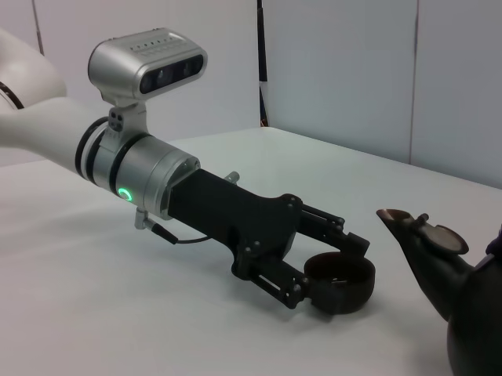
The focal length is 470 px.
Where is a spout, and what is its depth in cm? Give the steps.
Pixel: (441, 272)
Opposite edges: (410, 266), (460, 237)
Size in pixels = √((460 − 410)² + (266 − 237)²) = 58 px
Real size ≈ 3.1 cm
Depth = focal length × real size / size in pixels = 470 × 3.1 / 58 = 25.1 cm
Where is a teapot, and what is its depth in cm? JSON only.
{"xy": [464, 291], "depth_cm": 24.0}
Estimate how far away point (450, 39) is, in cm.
60.3
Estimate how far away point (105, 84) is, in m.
0.316
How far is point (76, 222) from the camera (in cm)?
52.8
